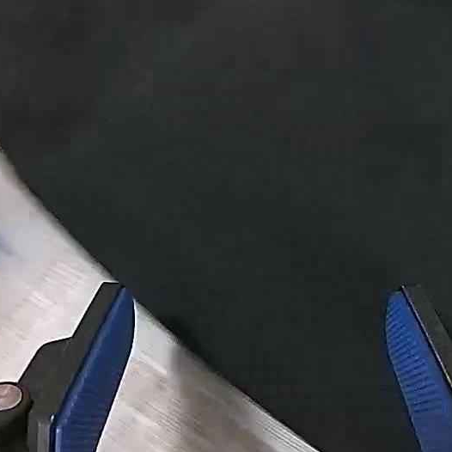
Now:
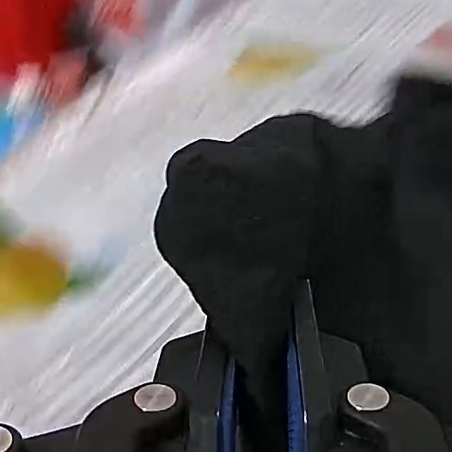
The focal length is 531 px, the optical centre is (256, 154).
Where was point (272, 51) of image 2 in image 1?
out of view
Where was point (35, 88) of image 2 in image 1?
out of view
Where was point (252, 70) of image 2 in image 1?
out of view
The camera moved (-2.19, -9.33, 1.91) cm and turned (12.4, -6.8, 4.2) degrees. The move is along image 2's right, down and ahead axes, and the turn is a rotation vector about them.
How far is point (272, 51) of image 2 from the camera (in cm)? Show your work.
In image 1: out of view, so can't triangulate
Depth by eye ≈ 40.8 cm
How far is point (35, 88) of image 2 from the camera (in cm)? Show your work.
In image 1: out of view, so can't triangulate
Depth by eye ≈ 62.2 cm
